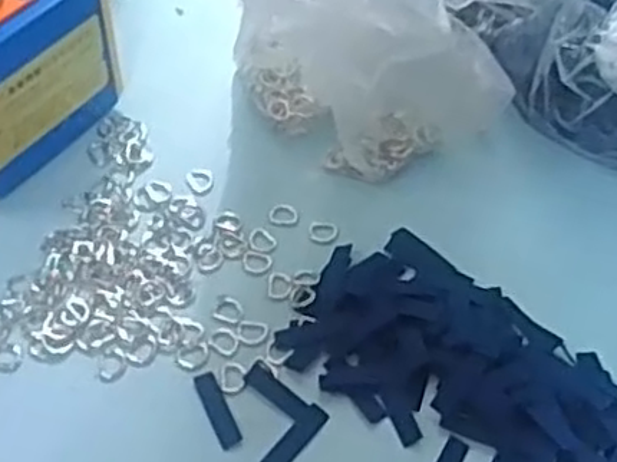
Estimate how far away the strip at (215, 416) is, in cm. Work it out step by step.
Edge pixels: (202, 373), (234, 449)
Physical size ~ 4.6 cm
Apparent size = sqrt((234 - 202)**2 + (449 - 373)**2) = 82 px
Focal length ~ 900 px
Depth = focal length * physical size / apparent size = 900 * 4.6 / 82 = 50.5 cm
